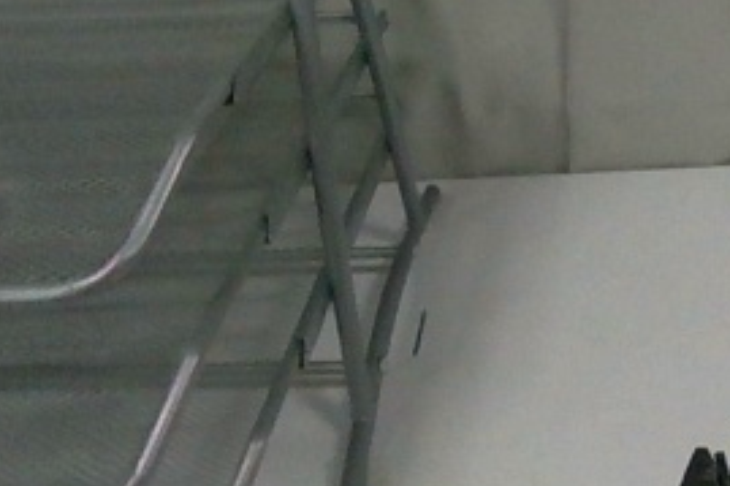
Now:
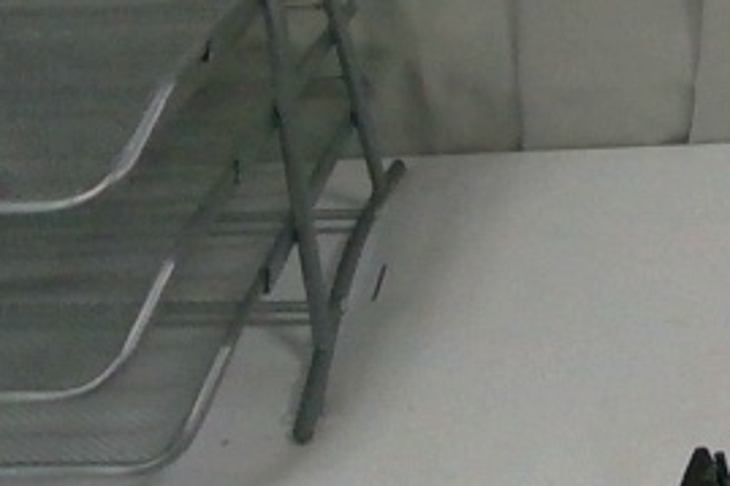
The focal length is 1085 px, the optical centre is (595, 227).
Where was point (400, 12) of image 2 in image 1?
[436, 22]
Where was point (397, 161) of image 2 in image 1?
[432, 185]
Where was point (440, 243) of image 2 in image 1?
[487, 284]
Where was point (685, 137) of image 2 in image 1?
out of view
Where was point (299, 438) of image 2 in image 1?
out of view
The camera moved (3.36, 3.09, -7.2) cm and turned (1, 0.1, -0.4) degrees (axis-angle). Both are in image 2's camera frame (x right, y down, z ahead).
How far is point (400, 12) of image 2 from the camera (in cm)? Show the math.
Match in image 1: (436, 22)
Lens distortion: small
With the camera's turn undone = (436, 22) rotated by (-1, -0.1, 0.4) degrees = (436, 40)
Parallax in x = 436 - 400 = 36 px
Pixels from centre = 436 - 595 = -159 px
Depth = (focal length * move right - pixels from centre * move ahead) / parallax = (1085 * 3.36 - (-159) * (-7.2)) / 36 = (3645.6 - 1144.8) / 36 = 2500.8 / 36 = 69.5 cm
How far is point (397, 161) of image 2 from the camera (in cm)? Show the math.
Match in image 1: (432, 185)
Lens distortion: small
With the camera's turn undone = (432, 185) rotated by (-1, -0.1, 0.4) degrees = (430, 203)
Parallax in y = 203 - 161 = 42 px
Pixels from centre = 203 - 227 = -24 px
Depth = (focal length * move down - pixels from centre * move ahead) / parallax = (1085 * 3.09 - (-24) * (-7.2)) / 42 = (3352.65 - 172.8) / 42 = 3179.85 / 42 = 75.7 cm
